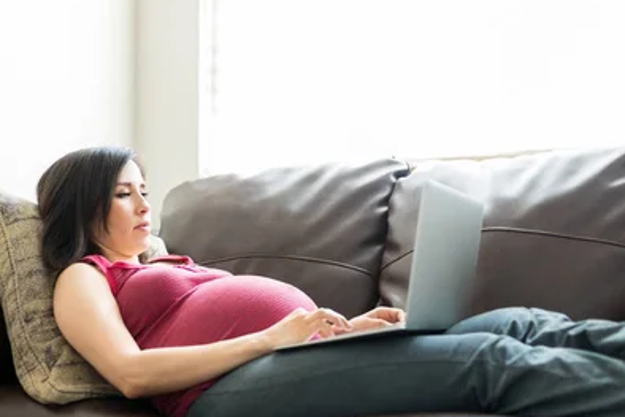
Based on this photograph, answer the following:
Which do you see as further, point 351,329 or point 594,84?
point 594,84

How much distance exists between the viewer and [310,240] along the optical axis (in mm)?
2261

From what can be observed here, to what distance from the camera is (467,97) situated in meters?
2.74

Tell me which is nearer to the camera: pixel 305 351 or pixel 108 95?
pixel 305 351

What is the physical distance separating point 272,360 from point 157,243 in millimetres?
731

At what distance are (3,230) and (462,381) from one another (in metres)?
0.96

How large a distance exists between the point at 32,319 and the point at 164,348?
295 mm

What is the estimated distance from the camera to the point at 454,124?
2.75m

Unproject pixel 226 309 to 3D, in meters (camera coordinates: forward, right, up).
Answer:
(1.81, -0.15, -0.18)

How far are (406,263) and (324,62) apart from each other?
991 mm

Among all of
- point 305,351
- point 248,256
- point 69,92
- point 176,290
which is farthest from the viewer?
point 69,92

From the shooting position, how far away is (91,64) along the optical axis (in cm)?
299

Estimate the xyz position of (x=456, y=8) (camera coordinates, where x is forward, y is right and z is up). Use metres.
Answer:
(2.77, 0.38, 0.53)

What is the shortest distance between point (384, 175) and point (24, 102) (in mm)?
1025

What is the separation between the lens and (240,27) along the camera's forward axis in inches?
122

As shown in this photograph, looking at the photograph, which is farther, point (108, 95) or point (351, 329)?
point (108, 95)

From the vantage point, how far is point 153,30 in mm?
3168

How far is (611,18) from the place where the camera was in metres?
2.55

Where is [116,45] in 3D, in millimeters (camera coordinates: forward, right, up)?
(3108, -597, 498)

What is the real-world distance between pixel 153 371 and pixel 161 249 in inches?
24.8

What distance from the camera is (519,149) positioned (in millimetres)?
2646

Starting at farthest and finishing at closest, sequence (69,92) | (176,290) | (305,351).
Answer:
(69,92) → (176,290) → (305,351)

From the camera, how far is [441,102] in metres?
2.77
